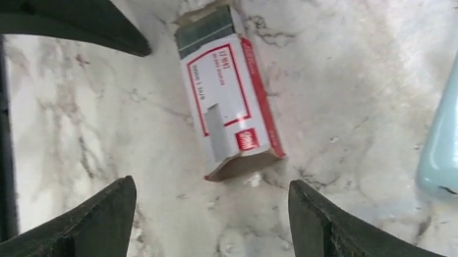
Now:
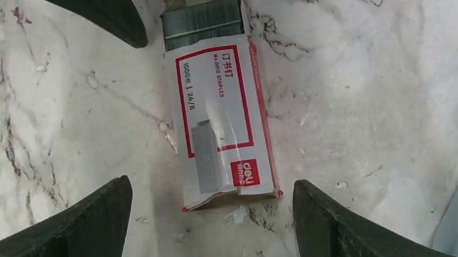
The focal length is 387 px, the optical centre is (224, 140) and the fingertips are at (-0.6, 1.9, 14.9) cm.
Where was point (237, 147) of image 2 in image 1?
[239, 121]
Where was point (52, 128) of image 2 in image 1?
[111, 138]
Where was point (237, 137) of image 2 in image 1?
[237, 113]
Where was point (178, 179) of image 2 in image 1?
[202, 158]
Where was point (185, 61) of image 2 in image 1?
[193, 64]
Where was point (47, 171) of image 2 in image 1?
[111, 171]
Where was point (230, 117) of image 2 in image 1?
[231, 98]
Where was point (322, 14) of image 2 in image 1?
[301, 3]
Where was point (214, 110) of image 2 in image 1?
[218, 96]
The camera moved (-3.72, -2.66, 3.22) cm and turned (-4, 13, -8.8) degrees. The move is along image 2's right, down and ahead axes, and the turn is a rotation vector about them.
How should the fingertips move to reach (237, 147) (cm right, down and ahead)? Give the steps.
Same point in image 1: (239, 121)
Lens distortion: small
Corrected for the turn = (239, 121) rotated by (4, -13, 8.8) degrees = (155, 89)
Shift in x = 155 - 237 = -82 px
Pixels from centre = 155 - 224 = -69 px
Depth = (focal length * move right - pixels from centre * move ahead) / shift = (387 * (-3.72) - (-69) * 3.22) / (-82) = (-1439.64 - (-222.18)) / (-82) = -1217.46 / (-82) = 14.8 cm
Right of the camera = (x - centre x) * depth / focal length = (237 - 224) * 14.8 / 387 = 0.5 cm
Down from the camera = (y - centre y) * depth / focal length = (147 - 140) * 14.8 / 387 = 0.3 cm
Offset = (right, down, depth) - fingertips = (0.5, 0.3, 14.8) - (-0.6, 1.9, 14.9) = (1.1, -1.6, -0.1) cm
Would closing now pinch that exact spot? maybe
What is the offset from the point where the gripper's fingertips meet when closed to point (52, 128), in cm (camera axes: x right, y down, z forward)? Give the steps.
Same point in image 1: (111, 138)
Lens distortion: small
Corrected for the turn = (111, 138) rotated by (4, -13, 8.8) degrees = (11, 83)
Shift in y = 83 - 128 = -45 px
Pixels from centre = 83 - 140 = -57 px
Depth = (focal length * move down - pixels from centre * move ahead) / shift = (387 * (-2.66) - (-57) * 3.22) / (-45) = (-1029.42 - (-183.54)) / (-45) = -845.88 / (-45) = 18.8 cm
Right of the camera = (x - centre x) * depth / focal length = (52 - 224) * 18.8 / 387 = -8.4 cm
Down from the camera = (y - centre y) * depth / focal length = (128 - 140) * 18.8 / 387 = -0.6 cm
Offset = (right, down, depth) - fingertips = (-8.4, -0.6, 18.8) - (-0.6, 1.9, 14.9) = (-7.8, -2.5, 3.9) cm
Would closing now pinch that exact spot? no
